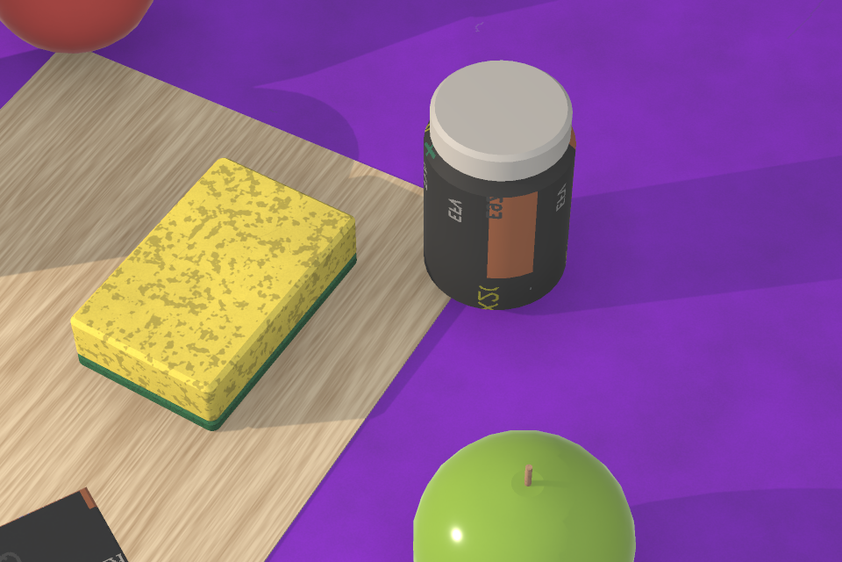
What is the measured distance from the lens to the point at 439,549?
70.5cm

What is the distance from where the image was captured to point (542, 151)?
778 millimetres

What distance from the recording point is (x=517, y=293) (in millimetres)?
835

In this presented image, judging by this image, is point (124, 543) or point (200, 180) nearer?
point (124, 543)

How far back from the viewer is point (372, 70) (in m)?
0.945

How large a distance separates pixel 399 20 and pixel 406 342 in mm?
201

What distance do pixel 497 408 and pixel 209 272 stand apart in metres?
0.133

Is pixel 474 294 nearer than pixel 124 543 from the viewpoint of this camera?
No

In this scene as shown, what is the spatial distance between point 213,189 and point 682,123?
226mm

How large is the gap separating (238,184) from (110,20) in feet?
0.383

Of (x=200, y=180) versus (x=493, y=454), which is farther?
(x=200, y=180)

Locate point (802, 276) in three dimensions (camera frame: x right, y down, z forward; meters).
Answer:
(0.167, -0.002, 0.863)

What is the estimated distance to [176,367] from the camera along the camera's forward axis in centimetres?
79.3

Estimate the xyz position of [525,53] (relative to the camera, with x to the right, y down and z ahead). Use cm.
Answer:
(5.1, -11.0, 95.3)

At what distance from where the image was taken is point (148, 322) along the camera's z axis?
31.79 inches

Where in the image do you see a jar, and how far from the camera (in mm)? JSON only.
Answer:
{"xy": [497, 184], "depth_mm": 787}

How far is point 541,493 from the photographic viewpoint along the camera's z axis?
0.699 meters

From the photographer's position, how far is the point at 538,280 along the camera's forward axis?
83.5 centimetres
